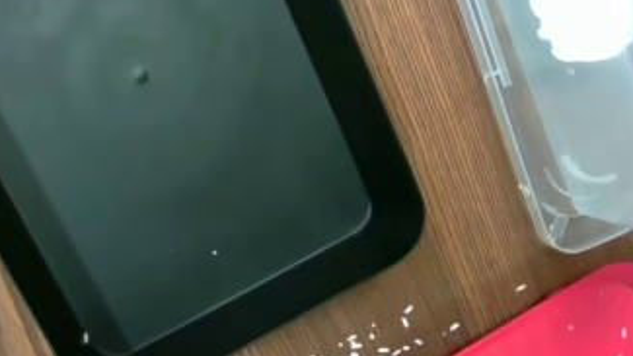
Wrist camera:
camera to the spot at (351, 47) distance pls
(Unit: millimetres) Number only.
338

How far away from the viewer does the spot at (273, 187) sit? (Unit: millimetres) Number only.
332

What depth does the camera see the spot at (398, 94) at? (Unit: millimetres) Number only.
355

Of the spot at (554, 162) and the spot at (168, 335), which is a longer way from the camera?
spot at (554, 162)

